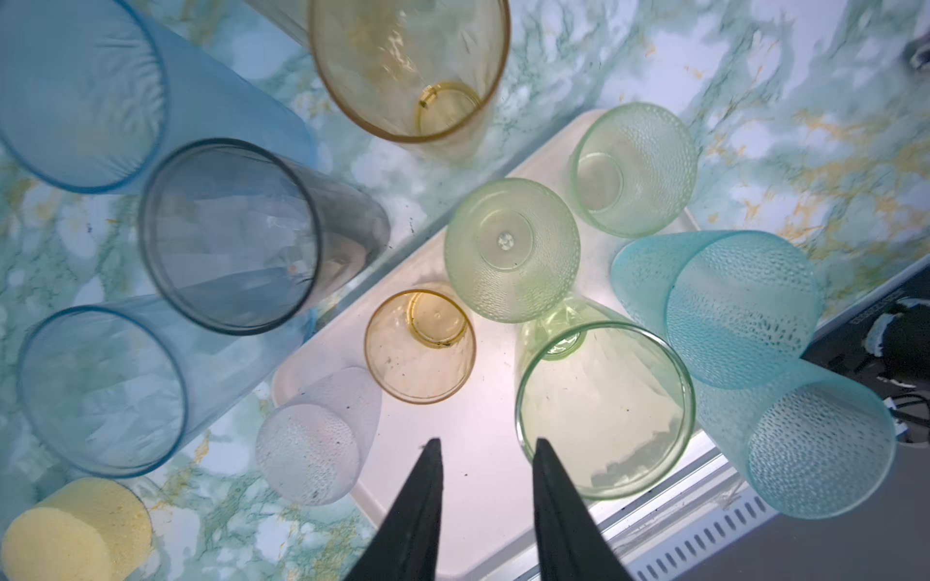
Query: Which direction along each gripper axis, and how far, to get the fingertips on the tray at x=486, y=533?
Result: 3 mm right; 270 mm down; 114 mm forward
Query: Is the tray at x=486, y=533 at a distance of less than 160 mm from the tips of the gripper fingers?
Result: No
